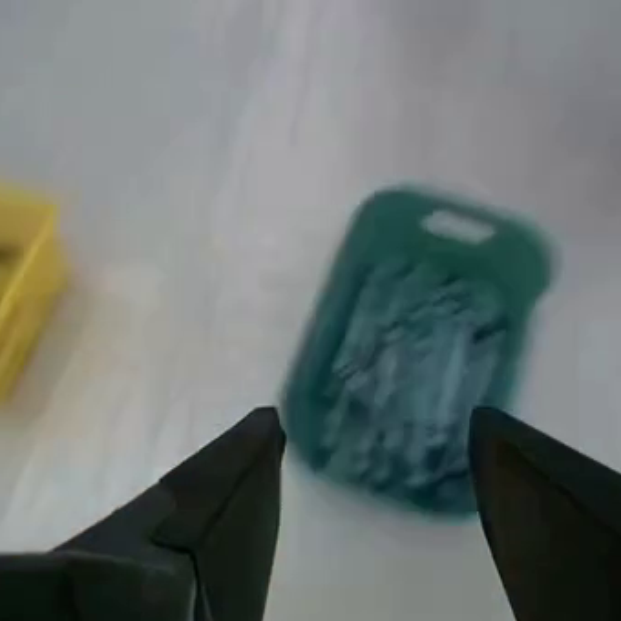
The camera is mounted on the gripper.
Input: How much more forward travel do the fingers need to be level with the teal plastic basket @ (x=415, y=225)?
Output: Approx. 219 millimeters
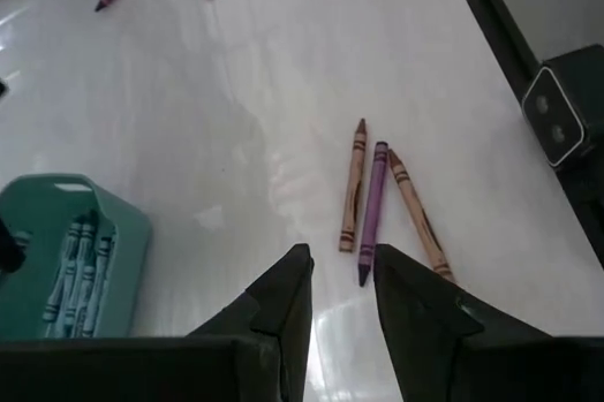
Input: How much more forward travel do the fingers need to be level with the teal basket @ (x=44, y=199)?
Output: Approx. 172 millimeters
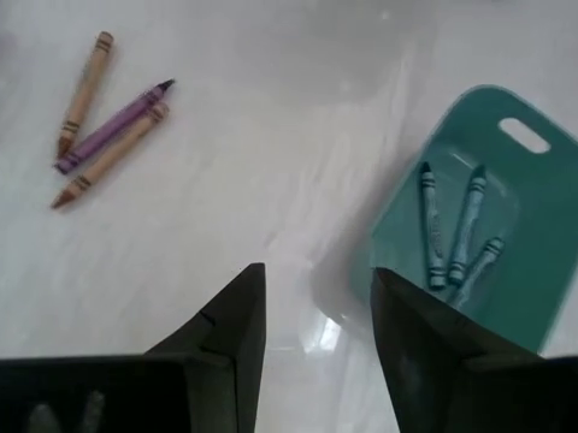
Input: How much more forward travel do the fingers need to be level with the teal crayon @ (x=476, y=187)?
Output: Approx. 172 millimeters
